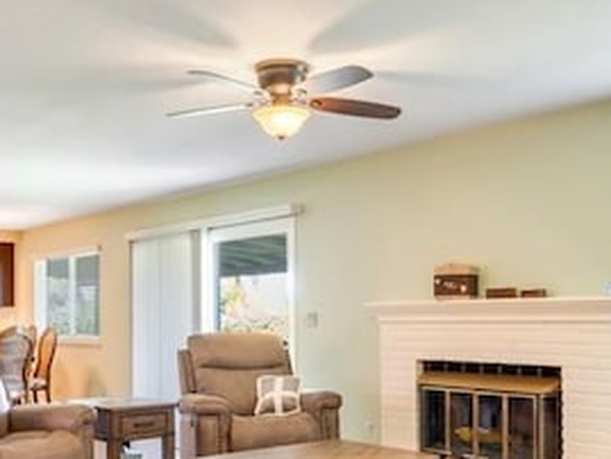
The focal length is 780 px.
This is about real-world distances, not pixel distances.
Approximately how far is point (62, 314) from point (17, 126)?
503 centimetres

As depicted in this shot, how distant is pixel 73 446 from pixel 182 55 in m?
2.02

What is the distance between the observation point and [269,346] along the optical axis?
5475 mm

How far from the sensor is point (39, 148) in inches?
223

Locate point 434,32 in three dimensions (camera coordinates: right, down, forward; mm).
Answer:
(555, -837, 3569)

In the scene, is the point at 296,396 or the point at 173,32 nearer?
the point at 173,32

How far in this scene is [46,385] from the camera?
27.6 feet

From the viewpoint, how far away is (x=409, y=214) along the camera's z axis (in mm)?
5749

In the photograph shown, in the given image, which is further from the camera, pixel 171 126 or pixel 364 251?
pixel 364 251

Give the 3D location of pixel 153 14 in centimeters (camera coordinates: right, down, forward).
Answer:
(-62, -86, 329)

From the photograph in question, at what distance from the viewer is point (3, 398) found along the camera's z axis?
4.34 metres

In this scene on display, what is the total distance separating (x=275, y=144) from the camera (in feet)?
18.8

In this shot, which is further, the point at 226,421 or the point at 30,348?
the point at 30,348

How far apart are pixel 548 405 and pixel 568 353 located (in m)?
0.34

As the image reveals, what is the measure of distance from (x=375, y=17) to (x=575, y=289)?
89.3 inches

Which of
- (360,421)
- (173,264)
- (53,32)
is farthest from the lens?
(173,264)

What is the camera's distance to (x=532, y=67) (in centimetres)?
408

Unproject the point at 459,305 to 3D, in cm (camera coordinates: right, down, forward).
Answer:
(100, 51, 512)

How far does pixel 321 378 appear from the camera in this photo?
627 cm

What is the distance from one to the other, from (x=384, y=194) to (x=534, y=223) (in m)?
1.28

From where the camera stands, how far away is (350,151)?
19.6 ft

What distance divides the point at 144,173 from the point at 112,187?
738mm

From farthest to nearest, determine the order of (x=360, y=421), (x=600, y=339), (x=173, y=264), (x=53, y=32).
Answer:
(x=173, y=264) → (x=360, y=421) → (x=600, y=339) → (x=53, y=32)
